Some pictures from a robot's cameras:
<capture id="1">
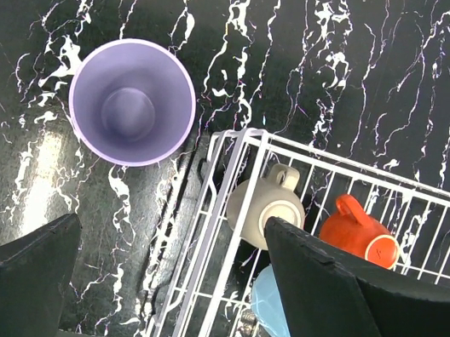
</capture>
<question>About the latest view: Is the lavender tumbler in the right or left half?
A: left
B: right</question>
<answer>A</answer>
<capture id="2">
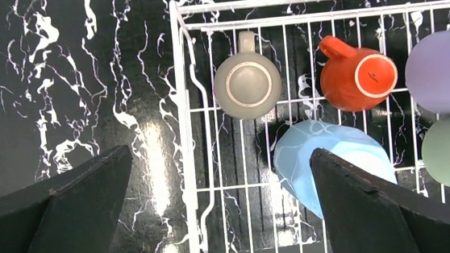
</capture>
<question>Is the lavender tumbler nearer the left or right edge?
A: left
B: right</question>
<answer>B</answer>
